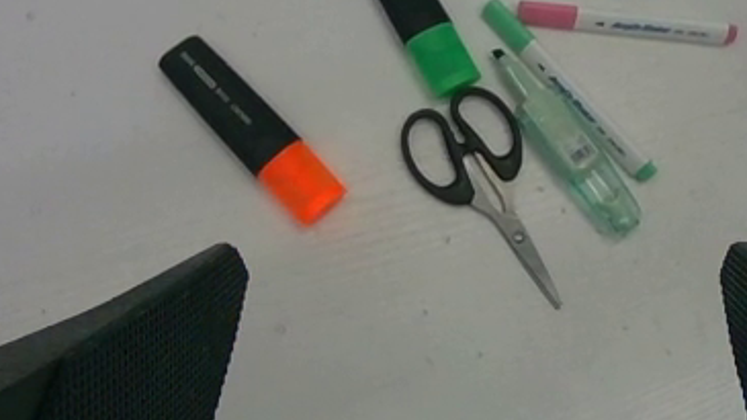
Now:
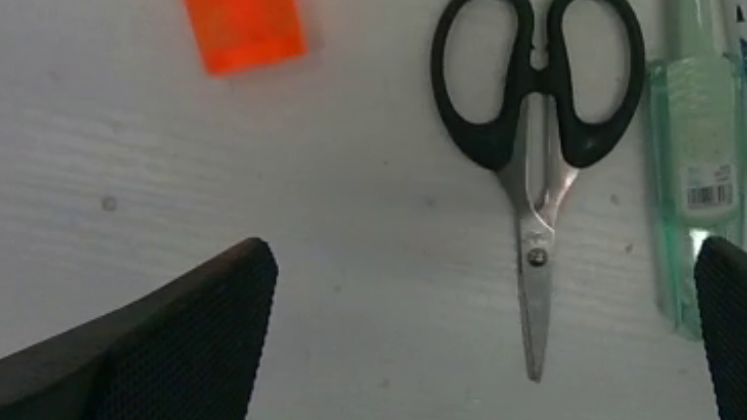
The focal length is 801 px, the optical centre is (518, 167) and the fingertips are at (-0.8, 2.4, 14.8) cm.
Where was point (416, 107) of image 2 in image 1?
[412, 194]
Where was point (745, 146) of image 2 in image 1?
[584, 123]
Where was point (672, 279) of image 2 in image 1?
[595, 210]
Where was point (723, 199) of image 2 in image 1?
[589, 152]
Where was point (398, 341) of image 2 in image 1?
[473, 324]
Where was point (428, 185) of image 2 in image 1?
[441, 231]
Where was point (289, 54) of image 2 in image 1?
[337, 194]
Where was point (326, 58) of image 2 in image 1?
[356, 192]
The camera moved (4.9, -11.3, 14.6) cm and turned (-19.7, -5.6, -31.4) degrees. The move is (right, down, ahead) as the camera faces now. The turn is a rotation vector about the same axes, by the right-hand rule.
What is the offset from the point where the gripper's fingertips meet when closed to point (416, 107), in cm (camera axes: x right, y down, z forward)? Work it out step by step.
Same point in image 1: (412, 194)
Lens distortion: small
Without the rotation = (412, 194) rotated by (19.7, 5.6, 31.4) degrees = (562, -117)
Disparity in y = -117 - 107 = -224 px
Pixels from centre = -117 - 167 = -284 px
Depth = (focal length * move down - pixels from centre * move ahead) / disparity = (801 * (-11.3) - (-284) * 14.6) / (-224) = (-9051.3 - (-4146.4)) / (-224) = -4904.9 / (-224) = 21.9 cm
Right of the camera = (x - centre x) * depth / focal length = (416 - 518) * 21.9 / 801 = -2.8 cm
Down from the camera = (y - centre y) * depth / focal length = (107 - 167) * 21.9 / 801 = -1.6 cm
Offset = (right, down, depth) - fingertips = (-2.8, -1.6, 21.9) - (-0.8, 2.4, 14.8) = (-2.0, -4.0, 7.1) cm
Would the fingertips close on that exact spot? no
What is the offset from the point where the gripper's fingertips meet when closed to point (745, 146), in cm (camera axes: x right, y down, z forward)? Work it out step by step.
Same point in image 1: (584, 123)
Lens distortion: small
Without the rotation = (584, 123) rotated by (19.7, 5.6, 31.4) degrees = (761, -90)
Disparity in y = -90 - 146 = -236 px
Pixels from centre = -90 - 167 = -257 px
Depth = (focal length * move down - pixels from centre * move ahead) / disparity = (801 * (-11.3) - (-257) * 14.6) / (-236) = (-9051.3 - (-3752.2)) / (-236) = -5299.1 / (-236) = 22.5 cm
Right of the camera = (x - centre x) * depth / focal length = (745 - 518) * 22.5 / 801 = 6.4 cm
Down from the camera = (y - centre y) * depth / focal length = (146 - 167) * 22.5 / 801 = -0.6 cm
Offset = (right, down, depth) - fingertips = (6.4, -0.6, 22.5) - (-0.8, 2.4, 14.8) = (7.2, -3.0, 7.7) cm
Would the fingertips close on that exact spot? no
